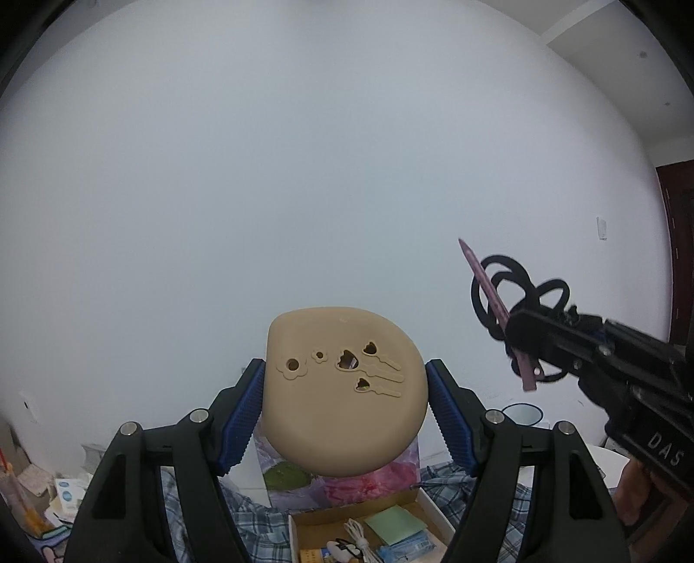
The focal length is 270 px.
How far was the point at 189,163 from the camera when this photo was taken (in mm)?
415

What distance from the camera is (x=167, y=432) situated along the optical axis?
0.06 meters

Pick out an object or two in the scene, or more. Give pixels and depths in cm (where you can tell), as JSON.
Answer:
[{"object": "plaid cloth", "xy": [248, 529]}, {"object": "tan soft cushion", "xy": [344, 389], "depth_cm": 10.4}, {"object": "white wall", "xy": [304, 173], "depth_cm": 45.8}, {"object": "pink strip", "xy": [494, 303]}]

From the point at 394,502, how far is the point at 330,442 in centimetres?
42.9

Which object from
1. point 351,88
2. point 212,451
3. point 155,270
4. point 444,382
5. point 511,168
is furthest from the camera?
point 511,168

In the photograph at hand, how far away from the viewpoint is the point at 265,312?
0.45 m

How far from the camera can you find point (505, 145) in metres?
0.55

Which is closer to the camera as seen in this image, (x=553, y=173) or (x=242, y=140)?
(x=242, y=140)

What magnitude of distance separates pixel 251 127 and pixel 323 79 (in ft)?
0.68

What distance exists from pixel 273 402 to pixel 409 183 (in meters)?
0.50

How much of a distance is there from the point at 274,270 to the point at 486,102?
2.422 feet

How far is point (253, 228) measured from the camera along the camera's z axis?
0.44 metres

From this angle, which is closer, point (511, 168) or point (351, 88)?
point (351, 88)

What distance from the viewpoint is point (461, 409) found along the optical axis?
78mm

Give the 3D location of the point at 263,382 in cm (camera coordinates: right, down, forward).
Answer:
(-3.5, 3.8, 10.5)

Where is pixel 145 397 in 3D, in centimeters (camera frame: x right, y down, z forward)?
(-40.9, 21.5, 39.6)

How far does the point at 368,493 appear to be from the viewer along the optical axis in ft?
1.31

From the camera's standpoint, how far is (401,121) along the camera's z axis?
494mm
